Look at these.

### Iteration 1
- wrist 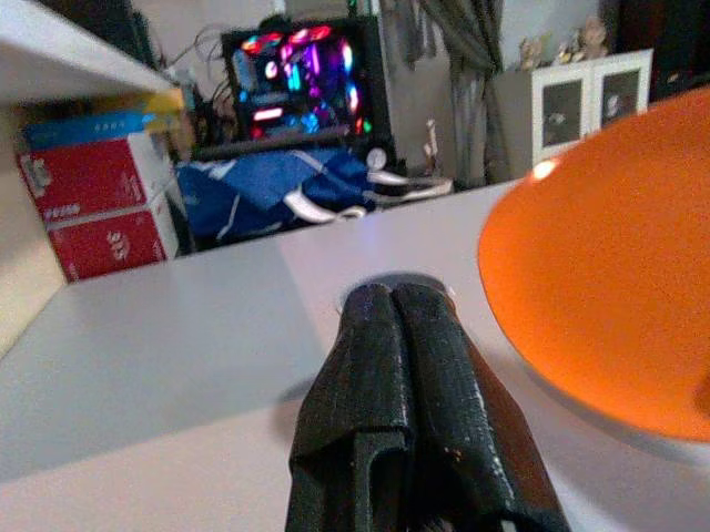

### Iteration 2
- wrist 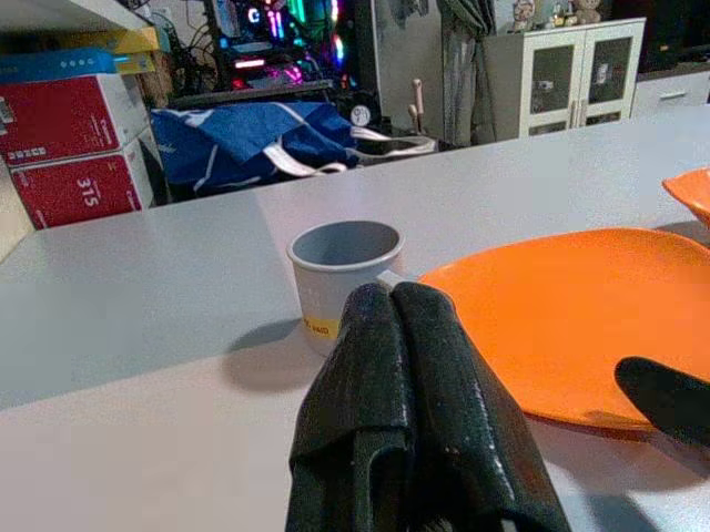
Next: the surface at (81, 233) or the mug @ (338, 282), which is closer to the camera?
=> the mug @ (338, 282)
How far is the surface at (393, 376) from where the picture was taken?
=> 6.4 cm
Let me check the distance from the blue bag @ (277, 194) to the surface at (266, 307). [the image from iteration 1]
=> 35.2 cm
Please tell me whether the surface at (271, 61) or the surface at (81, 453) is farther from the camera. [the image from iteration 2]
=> the surface at (271, 61)
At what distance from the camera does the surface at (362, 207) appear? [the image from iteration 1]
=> 87.2 cm
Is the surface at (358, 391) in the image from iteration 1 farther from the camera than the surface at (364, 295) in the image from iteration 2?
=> nope
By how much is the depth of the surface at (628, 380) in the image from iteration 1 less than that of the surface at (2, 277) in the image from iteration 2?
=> 26.7 cm
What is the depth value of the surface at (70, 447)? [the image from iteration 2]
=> 26.9 cm
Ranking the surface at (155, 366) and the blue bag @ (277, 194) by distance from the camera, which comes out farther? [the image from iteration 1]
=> the blue bag @ (277, 194)
